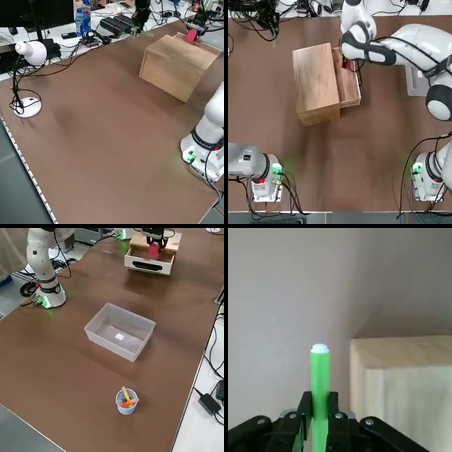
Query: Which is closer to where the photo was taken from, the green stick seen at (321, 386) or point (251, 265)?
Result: green stick seen at (321, 386)
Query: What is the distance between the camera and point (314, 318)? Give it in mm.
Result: 450
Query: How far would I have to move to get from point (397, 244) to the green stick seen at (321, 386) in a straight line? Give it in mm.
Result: 408
